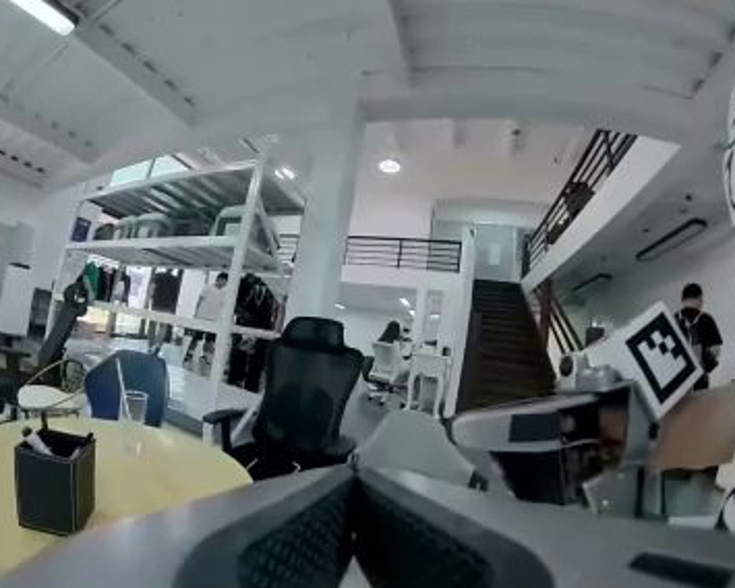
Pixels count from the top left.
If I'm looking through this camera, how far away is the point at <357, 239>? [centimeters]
822.1
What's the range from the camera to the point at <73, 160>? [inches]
124.5
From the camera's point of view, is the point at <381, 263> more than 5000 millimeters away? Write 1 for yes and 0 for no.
1
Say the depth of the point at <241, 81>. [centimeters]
222.3
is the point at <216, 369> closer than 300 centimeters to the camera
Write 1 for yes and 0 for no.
1
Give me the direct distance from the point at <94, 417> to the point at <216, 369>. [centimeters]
71.1
